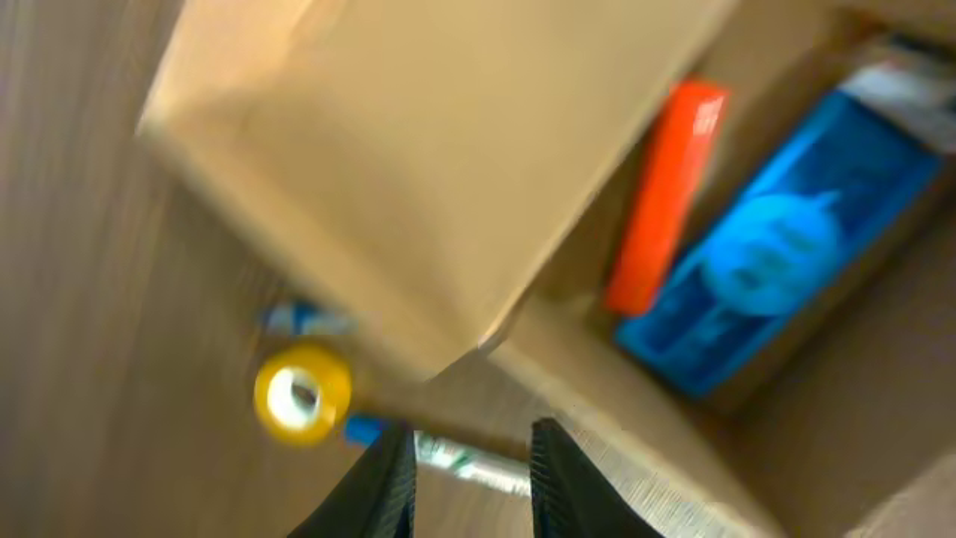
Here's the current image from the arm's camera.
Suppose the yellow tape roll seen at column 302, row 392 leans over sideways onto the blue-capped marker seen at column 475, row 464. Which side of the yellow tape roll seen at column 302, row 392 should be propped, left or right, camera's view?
right
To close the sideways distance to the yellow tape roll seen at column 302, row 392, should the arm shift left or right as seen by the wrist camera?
left
